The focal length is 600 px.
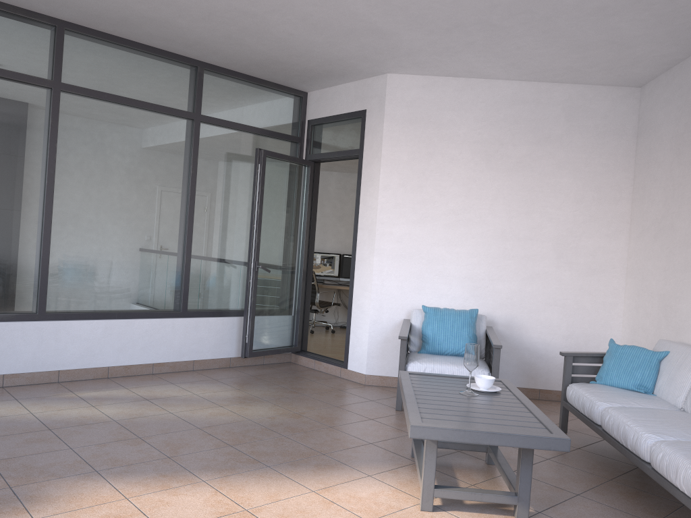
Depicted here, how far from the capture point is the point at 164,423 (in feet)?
13.1

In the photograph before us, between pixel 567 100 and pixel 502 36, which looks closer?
pixel 502 36

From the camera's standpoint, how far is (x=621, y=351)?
4.26 meters

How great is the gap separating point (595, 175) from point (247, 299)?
342 cm

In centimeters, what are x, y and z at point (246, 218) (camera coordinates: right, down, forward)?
(-100, -40, 603)

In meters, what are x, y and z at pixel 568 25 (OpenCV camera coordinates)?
(1.54, -1.62, 4.14)

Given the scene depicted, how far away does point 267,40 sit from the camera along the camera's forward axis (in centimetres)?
488

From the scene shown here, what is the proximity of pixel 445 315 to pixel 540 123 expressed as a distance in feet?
6.54

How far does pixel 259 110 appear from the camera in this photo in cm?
605

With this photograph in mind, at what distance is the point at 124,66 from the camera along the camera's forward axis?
5121 millimetres

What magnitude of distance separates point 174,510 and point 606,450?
115 inches

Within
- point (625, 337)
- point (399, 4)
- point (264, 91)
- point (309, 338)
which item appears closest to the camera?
point (399, 4)

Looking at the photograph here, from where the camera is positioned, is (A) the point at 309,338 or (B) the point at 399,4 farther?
(A) the point at 309,338

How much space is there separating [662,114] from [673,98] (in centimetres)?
19

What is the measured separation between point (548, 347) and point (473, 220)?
134 cm

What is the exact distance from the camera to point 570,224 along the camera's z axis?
5455mm

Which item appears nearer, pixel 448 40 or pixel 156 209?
pixel 448 40

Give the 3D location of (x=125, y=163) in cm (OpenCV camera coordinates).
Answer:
(-190, -83, 518)

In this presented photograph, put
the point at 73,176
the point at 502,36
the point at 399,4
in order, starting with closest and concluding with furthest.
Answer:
the point at 399,4 < the point at 502,36 < the point at 73,176

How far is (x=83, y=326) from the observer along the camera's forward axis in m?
4.96

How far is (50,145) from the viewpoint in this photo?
187 inches

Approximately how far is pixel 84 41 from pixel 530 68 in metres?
3.72

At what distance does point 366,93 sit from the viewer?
226 inches
